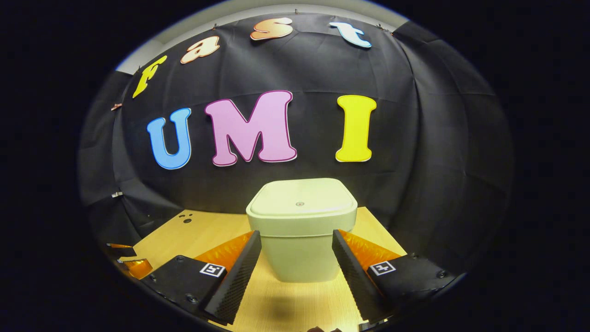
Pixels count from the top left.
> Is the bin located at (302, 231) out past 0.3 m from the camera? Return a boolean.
False
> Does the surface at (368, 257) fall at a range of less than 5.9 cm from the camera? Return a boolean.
False
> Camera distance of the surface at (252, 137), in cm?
Approx. 53.3 cm
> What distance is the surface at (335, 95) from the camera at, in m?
Approx. 0.472 m
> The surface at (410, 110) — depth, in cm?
Approx. 47.0 cm
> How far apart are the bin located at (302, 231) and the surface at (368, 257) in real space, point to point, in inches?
Approx. 5.5 in
